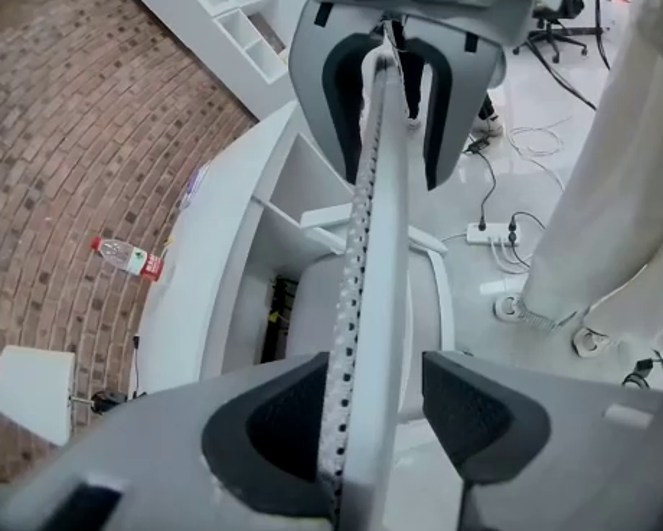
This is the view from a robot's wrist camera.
From the lens, pixel x=314, y=159 is about 30.3 in away.
Measured from the camera, the farther of pixel x=222, y=132 and pixel x=310, y=257 is pixel x=222, y=132.
In camera coordinates, pixel x=290, y=159 has a depth of 30.8 in.
The straight-line distance between pixel x=314, y=159 and pixel x=218, y=140 is 30.3 in.
Measured in 3D, the distance from pixel x=290, y=159 to pixel x=222, y=132 is 28.6 in.
The scene depth at pixel x=218, y=140 is 44.2 in.
In camera coordinates, pixel x=484, y=295 has a depth of 27.4 in.
